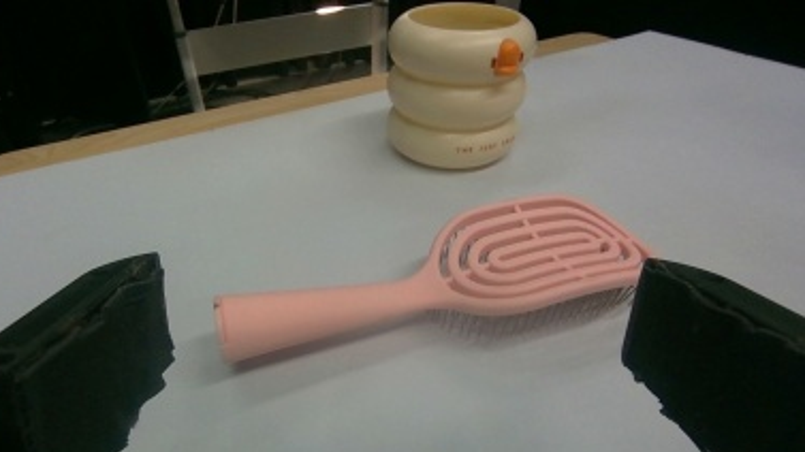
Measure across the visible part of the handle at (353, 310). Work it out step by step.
Actual size ≈ 9.7 cm
Endpoints: (219, 330), (431, 300)
Size in the image = √((431 − 219)² + (330 − 300)²) = 214 px
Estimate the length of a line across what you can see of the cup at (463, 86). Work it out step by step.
Actual size ≈ 9.5 cm
Endpoints: (389, 86), (524, 86)
Size in the image = 524 − 389 = 135 px
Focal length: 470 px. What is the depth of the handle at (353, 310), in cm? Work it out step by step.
Depth = focal length × actual size / size in the image = 470 × 9.7 / 214 = 21.3 cm
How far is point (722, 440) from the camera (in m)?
0.071
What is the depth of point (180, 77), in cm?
167.0
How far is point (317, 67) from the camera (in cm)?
201.5
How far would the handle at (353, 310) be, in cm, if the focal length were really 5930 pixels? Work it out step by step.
Depth = focal length × actual size / size in the image = 5930 × 9.7 / 214 = 268.8 cm
